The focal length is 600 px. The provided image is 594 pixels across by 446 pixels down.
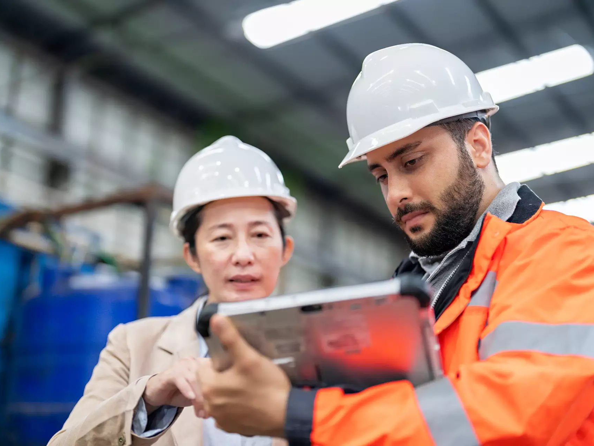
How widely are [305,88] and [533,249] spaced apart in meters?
8.04

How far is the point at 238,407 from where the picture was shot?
1.06 m

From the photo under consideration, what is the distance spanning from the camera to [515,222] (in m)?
1.44

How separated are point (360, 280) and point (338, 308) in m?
12.9

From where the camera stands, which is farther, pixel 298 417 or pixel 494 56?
pixel 494 56

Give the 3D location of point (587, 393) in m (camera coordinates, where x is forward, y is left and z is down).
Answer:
(1.10, -0.53, 0.31)

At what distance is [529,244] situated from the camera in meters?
1.27

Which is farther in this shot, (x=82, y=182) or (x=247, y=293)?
(x=82, y=182)

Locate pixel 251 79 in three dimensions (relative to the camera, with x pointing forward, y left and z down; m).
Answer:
(8.79, 0.66, -2.10)

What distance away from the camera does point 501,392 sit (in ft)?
3.36

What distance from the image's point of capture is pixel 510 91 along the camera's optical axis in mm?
7534

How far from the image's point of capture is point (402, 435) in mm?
1029

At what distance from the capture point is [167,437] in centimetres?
191

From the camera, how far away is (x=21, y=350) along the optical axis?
4.29 meters

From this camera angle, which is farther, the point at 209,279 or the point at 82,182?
the point at 82,182

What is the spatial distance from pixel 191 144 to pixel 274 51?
273 cm

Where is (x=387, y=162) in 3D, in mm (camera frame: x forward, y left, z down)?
(1560, -235, -156)

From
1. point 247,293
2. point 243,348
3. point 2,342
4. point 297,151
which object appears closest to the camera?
point 243,348

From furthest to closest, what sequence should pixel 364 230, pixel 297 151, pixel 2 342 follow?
pixel 364 230 > pixel 297 151 > pixel 2 342

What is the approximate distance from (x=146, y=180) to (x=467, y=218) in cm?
792

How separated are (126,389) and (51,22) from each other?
7.34 metres

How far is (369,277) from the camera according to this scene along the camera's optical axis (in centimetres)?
1437

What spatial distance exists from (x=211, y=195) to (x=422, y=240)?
93 cm
